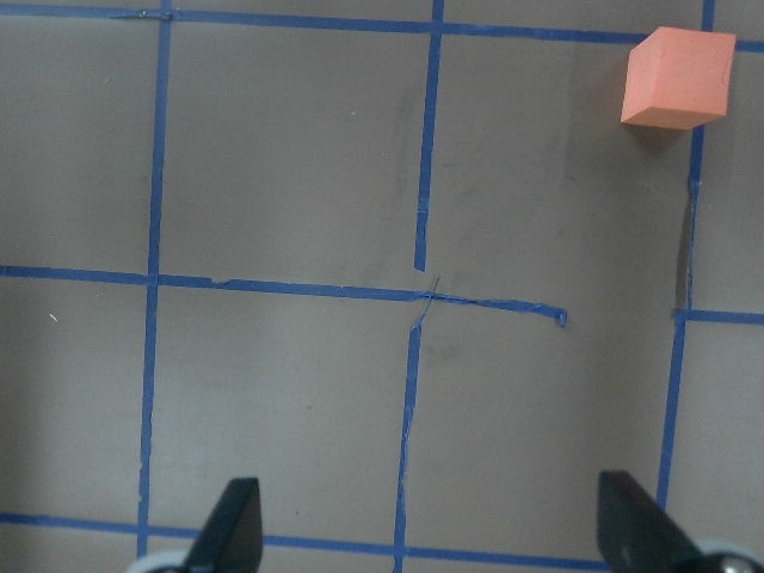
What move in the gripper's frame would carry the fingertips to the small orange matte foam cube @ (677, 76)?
0.213 m right, 0.193 m up, 0.292 m forward
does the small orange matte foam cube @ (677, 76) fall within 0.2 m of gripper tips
nope
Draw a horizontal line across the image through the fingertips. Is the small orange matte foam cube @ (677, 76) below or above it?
above
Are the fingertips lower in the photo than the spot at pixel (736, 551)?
nope
